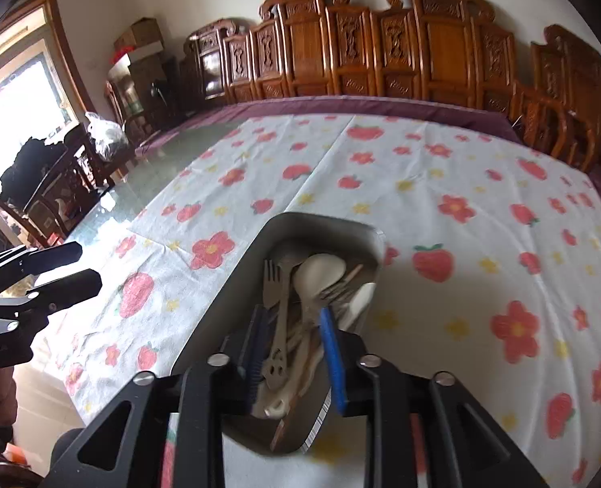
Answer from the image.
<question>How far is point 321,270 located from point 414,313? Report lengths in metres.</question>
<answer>They're about 0.099 m apart.</answer>
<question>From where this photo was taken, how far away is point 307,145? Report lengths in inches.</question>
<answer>Maybe 18.7 in.</answer>
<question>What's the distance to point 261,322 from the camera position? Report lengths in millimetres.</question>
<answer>It's 104 mm away.</answer>
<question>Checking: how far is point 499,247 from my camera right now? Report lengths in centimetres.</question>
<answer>It's roughly 23.2 cm from the lens.</answer>
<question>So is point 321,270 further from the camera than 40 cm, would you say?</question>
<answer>no</answer>
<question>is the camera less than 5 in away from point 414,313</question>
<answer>no</answer>
